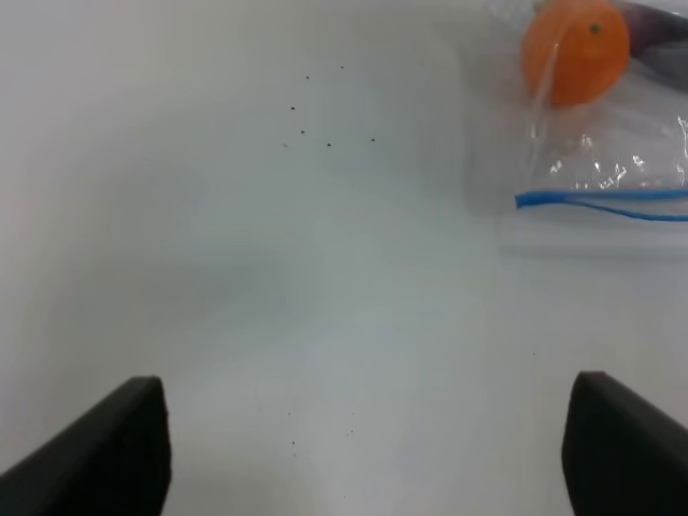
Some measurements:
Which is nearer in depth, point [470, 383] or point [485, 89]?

point [470, 383]

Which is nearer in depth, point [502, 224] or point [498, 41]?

point [502, 224]

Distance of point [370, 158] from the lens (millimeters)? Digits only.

447

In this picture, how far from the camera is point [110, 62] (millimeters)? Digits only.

474

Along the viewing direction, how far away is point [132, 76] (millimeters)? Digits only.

469

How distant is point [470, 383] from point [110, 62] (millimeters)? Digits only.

338

